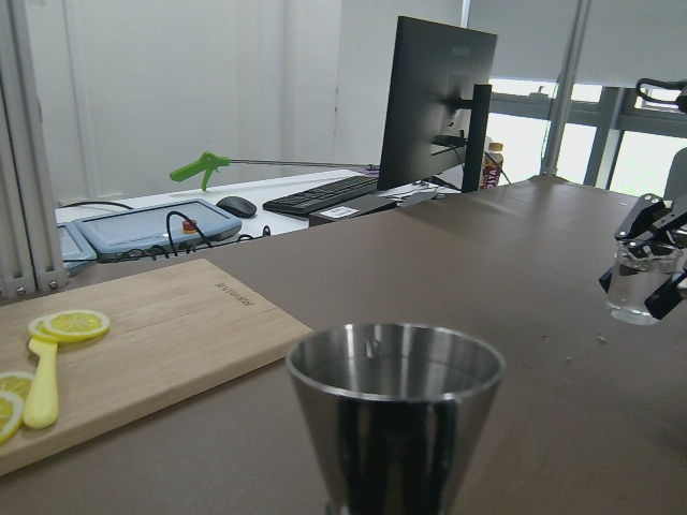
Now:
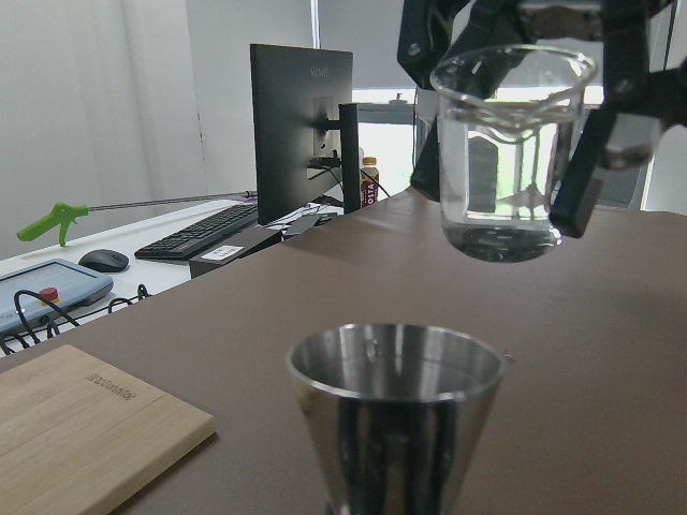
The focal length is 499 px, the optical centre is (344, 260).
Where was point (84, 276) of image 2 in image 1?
[219, 216]
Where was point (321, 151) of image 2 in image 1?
[448, 129]
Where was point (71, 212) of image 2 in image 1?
[215, 162]
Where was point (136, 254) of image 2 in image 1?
[264, 206]
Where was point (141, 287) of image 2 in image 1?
[266, 228]
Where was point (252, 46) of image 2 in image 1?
[400, 18]
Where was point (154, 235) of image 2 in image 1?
[281, 192]
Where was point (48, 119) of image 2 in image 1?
[205, 80]
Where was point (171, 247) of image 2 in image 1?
[294, 203]
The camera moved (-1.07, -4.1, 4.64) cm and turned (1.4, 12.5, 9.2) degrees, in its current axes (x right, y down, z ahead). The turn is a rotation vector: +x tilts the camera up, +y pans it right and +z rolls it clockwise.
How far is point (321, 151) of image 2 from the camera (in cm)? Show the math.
Match in image 1: (448, 129)
Lens distortion: small
Without the rotation = (448, 129) rotated by (-1.4, -12.5, -9.2) degrees = (317, 138)
Disparity in y = 138 - 151 = -13 px
Pixels from centre = 138 - 260 = -122 px
Depth = (focal length * move down - pixels from centre * move ahead) / disparity = (499 * (-4.1) - (-122) * 4.64) / (-13) = (-2045.9 - (-566.08)) / (-13) = -1479.82 / (-13) = 113.8 cm
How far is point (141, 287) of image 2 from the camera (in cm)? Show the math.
Match in image 1: (266, 228)
Lens distortion: small
Without the rotation = (266, 228) rotated by (-1.4, -12.5, -9.2) degrees = (146, 261)
Disparity in y = 261 - 287 = -26 px
Pixels from centre = 261 - 260 = 1 px
Depth = (focal length * move down - pixels from centre * move ahead) / disparity = (499 * (-4.1) - 1 * 4.64) / (-26) = (-2045.9 - 4.64) / (-26) = -2050.54 / (-26) = 78.9 cm
